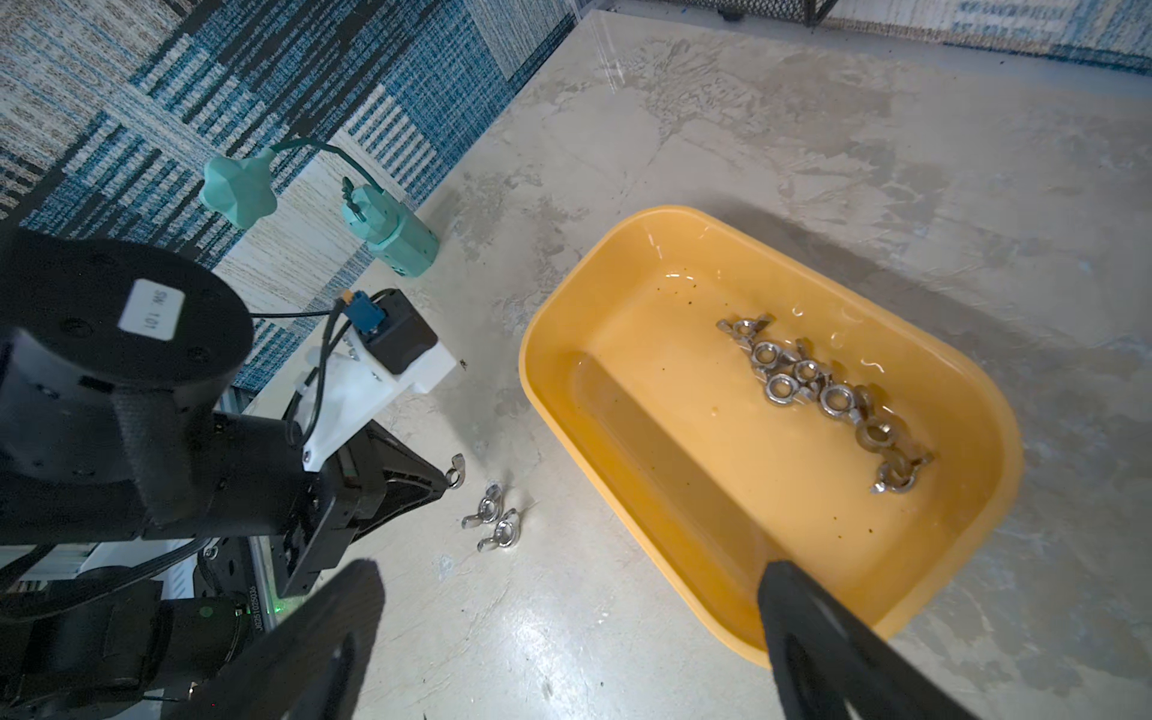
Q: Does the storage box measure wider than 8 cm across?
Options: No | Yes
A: Yes
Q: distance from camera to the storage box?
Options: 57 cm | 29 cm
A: 29 cm
